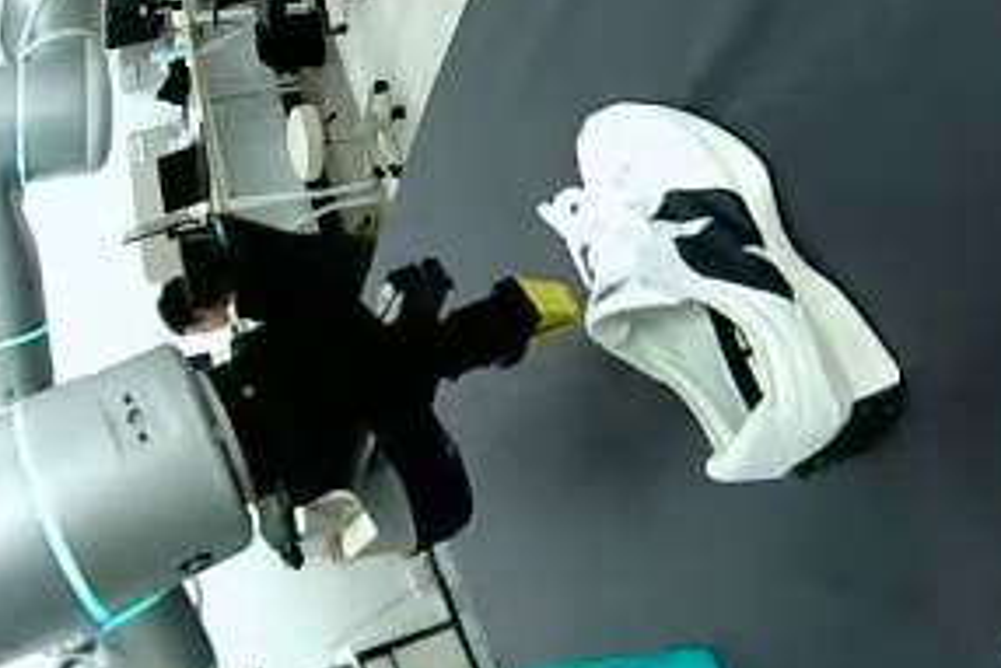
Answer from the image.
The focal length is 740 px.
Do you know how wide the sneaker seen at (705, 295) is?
Around 126 millimetres across.
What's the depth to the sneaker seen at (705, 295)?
About 389 millimetres.
